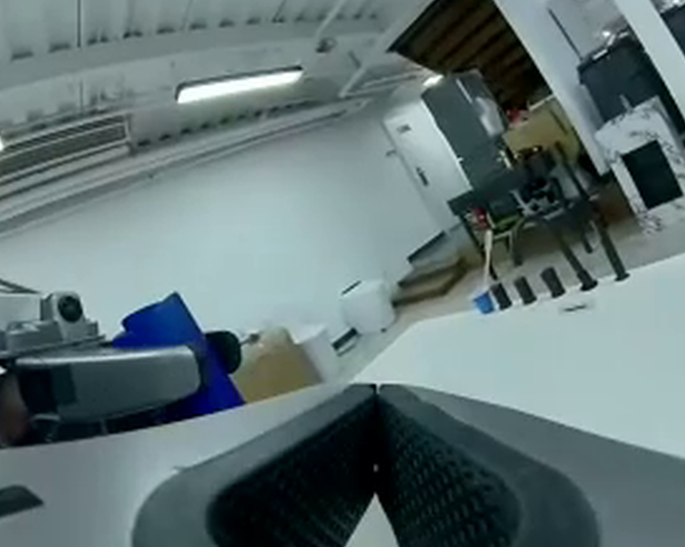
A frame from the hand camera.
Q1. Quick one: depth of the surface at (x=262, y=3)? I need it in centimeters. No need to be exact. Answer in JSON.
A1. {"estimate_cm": 244}

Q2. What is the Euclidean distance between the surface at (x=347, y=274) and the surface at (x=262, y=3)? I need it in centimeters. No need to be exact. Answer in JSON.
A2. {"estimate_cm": 311}

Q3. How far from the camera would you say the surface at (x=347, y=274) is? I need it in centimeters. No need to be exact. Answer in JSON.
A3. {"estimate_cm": 466}

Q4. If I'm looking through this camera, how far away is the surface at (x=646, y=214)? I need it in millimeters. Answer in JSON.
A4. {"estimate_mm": 2127}

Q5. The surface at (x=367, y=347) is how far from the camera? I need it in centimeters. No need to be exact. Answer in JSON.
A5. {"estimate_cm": 383}

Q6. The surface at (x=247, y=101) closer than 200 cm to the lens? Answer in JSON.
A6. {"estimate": false}

